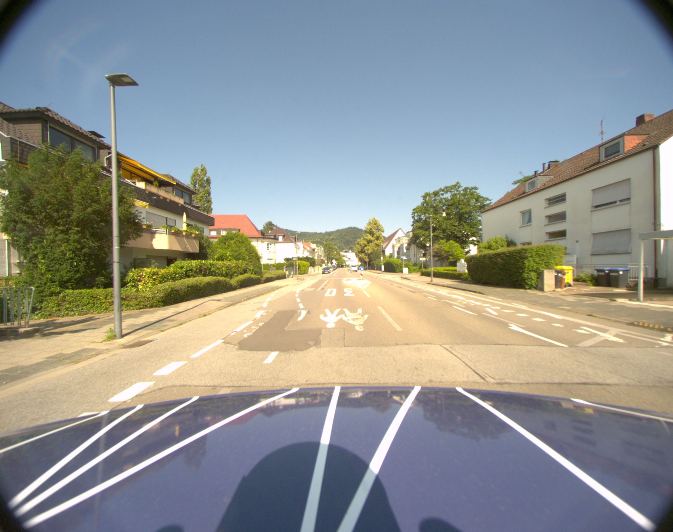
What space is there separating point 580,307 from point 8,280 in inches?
795

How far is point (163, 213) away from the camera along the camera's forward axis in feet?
54.3

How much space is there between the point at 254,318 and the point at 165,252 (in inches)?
523

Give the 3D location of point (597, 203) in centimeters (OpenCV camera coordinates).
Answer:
(1681, -418, 1528)

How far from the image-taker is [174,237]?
15160 mm

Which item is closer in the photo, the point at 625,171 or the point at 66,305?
the point at 66,305

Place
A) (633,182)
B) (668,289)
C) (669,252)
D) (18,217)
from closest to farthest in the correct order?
(18,217) → (668,289) → (669,252) → (633,182)

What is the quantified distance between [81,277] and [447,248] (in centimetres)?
3197

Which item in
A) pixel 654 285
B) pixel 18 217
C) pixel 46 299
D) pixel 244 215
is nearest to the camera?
pixel 18 217

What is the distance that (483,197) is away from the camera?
3719 cm

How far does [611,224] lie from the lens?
1458 centimetres

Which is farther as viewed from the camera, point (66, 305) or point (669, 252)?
point (669, 252)

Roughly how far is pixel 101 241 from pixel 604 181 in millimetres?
27230

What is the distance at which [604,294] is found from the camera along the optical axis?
378 inches

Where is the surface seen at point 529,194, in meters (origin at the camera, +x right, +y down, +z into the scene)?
(16.88, -6.55, 20.80)

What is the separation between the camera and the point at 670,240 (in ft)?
40.0

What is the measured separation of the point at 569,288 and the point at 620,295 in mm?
2287

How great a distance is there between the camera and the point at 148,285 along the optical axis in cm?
1014

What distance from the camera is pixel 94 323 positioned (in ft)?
24.3

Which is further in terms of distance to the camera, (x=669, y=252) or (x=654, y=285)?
(x=669, y=252)

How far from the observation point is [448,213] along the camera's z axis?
39042 millimetres

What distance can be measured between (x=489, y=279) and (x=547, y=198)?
9.22 m

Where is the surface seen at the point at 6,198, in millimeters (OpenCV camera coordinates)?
(-11555, -2461, 8245)
